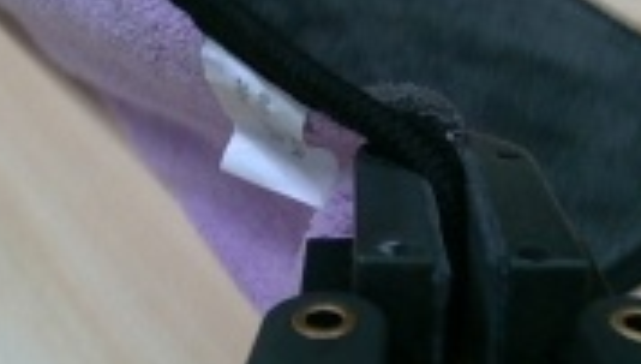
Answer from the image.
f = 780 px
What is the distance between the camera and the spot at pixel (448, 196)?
95 millimetres

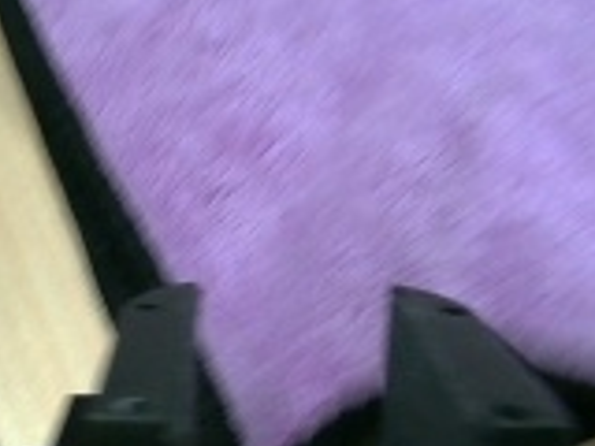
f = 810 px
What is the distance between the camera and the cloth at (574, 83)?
194 millimetres

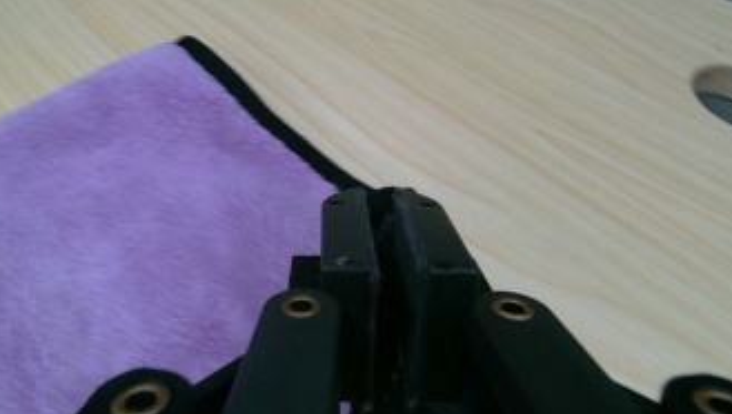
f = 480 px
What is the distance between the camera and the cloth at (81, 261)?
149 millimetres

